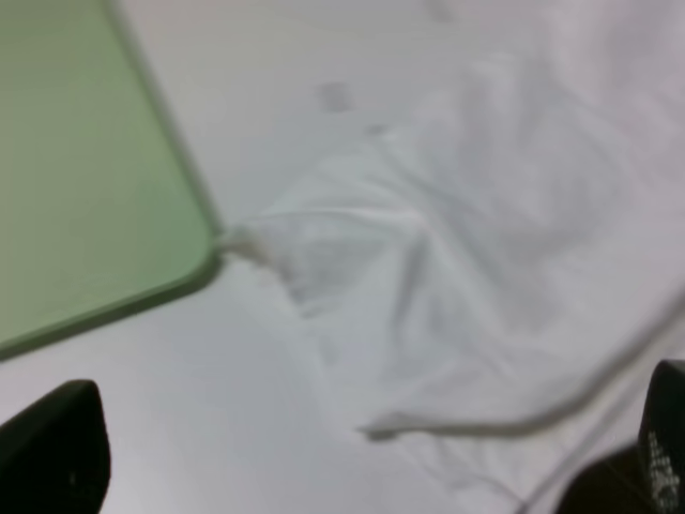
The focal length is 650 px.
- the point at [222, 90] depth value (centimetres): 48.5
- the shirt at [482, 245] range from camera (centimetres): 41.5
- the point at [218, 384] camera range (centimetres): 37.2
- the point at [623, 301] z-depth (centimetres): 40.1
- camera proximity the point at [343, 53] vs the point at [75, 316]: point at [75, 316]
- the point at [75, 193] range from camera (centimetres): 43.1
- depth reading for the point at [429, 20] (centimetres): 52.7
